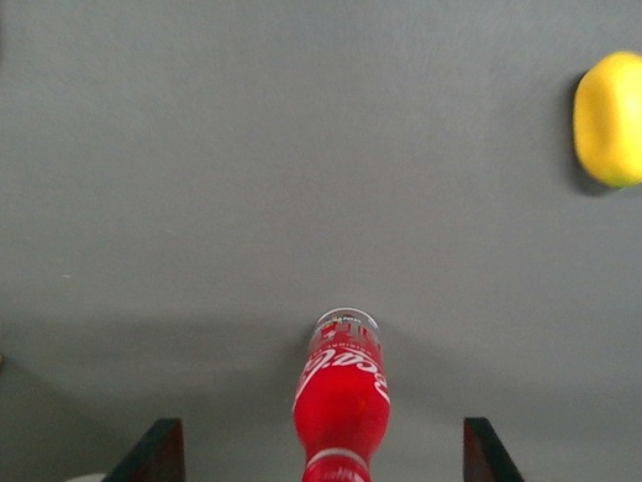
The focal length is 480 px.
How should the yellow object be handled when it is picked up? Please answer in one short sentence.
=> Grasp it gently around its sides so that it is neither squeezed too hard nor allowed to roll away.
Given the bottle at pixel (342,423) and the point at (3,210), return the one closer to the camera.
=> the bottle at pixel (342,423)
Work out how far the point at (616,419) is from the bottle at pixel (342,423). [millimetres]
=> about 281 millimeters
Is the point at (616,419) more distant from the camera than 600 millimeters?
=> no
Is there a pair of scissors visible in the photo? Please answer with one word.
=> No
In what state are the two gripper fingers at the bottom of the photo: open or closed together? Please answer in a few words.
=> Open, spaced apart
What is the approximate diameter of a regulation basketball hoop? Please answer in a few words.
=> About 18 inches (46 cm)
